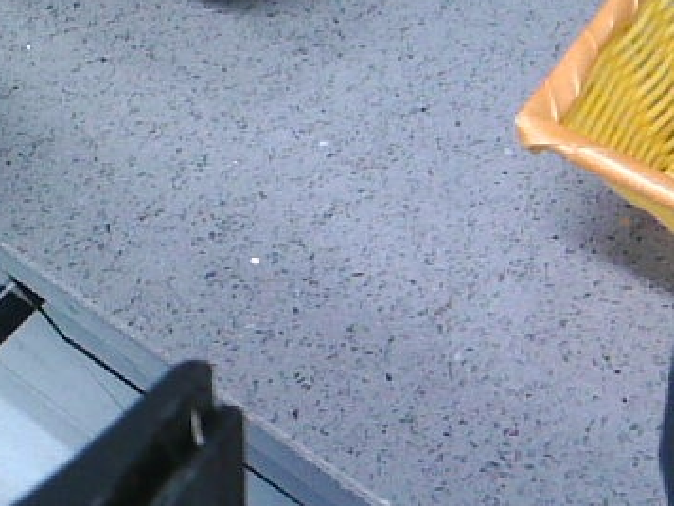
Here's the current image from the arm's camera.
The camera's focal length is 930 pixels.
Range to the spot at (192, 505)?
Maybe 101mm.
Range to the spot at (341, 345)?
Maybe 349mm.
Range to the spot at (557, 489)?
Maybe 307mm.
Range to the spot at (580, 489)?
Maybe 305mm.
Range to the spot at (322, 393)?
Maybe 341mm.
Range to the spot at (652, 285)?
Maybe 340mm.
